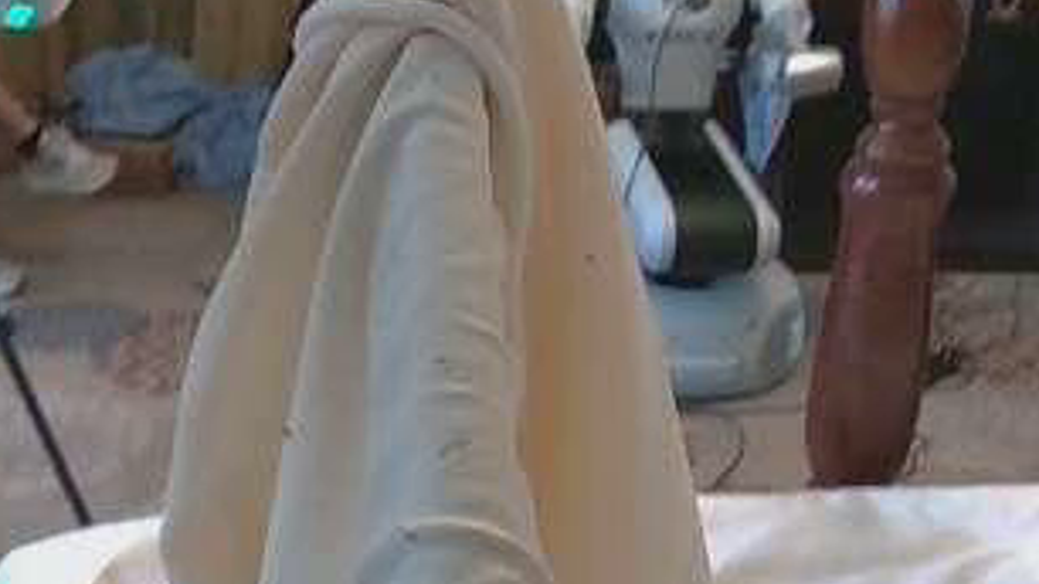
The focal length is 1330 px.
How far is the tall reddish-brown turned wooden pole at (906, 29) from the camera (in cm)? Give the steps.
Actual size ≈ 7.6 cm
Opposite edges: (867, 24), (965, 37)
Apparent size = sqrt((965 - 867)^2 + (37 - 24)^2) = 99 px
Distance from the camera = focal length * actual size / apparent size = 1330 * 7.6 / 99 = 102.1 cm
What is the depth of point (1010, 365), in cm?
307.2
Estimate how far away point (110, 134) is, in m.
4.376
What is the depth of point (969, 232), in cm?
374.7
